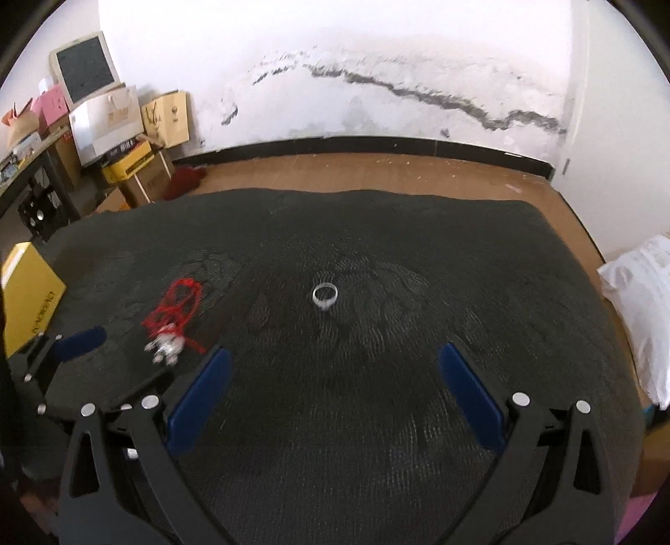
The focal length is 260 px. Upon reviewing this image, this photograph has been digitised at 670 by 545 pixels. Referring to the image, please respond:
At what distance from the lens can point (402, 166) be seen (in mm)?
1211

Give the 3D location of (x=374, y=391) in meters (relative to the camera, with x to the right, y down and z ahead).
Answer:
(0.024, 0.072, 0.146)

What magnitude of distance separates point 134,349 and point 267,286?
0.467ft

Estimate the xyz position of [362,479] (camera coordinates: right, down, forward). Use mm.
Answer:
(15, 116, 111)

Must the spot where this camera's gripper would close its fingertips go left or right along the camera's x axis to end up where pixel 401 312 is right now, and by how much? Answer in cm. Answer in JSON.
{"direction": "right", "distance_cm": 4.6}

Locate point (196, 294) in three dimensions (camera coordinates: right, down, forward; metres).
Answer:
(-0.125, 0.017, 0.205)

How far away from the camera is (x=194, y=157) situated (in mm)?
1418

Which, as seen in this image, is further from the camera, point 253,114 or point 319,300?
point 253,114

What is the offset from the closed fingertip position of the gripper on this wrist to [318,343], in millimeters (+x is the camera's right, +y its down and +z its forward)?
(-14, 10, 41)

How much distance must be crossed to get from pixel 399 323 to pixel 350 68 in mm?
1320

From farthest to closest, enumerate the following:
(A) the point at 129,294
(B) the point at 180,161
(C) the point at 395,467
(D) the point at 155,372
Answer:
1. (B) the point at 180,161
2. (A) the point at 129,294
3. (D) the point at 155,372
4. (C) the point at 395,467

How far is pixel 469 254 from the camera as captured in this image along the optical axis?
21.2 cm

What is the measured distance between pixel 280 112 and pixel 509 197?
1.279 meters

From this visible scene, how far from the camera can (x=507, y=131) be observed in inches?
40.99

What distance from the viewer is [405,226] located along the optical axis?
24.0 cm

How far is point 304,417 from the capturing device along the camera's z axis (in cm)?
13.9

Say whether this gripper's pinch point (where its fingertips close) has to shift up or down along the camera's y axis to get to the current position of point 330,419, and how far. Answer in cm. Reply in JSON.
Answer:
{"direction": "down", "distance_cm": 5.0}

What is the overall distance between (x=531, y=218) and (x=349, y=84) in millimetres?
1209

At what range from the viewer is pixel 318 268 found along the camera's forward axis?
21.3 centimetres

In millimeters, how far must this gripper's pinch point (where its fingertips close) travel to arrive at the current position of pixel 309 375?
43

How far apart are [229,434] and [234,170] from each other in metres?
1.525

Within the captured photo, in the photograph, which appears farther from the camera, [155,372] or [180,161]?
[180,161]

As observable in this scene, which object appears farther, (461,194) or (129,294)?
(461,194)

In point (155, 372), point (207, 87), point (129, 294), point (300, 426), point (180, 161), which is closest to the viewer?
point (300, 426)

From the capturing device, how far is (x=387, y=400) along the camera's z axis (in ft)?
0.465

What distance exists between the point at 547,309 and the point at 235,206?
349mm

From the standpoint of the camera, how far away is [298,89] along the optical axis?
3.542 feet
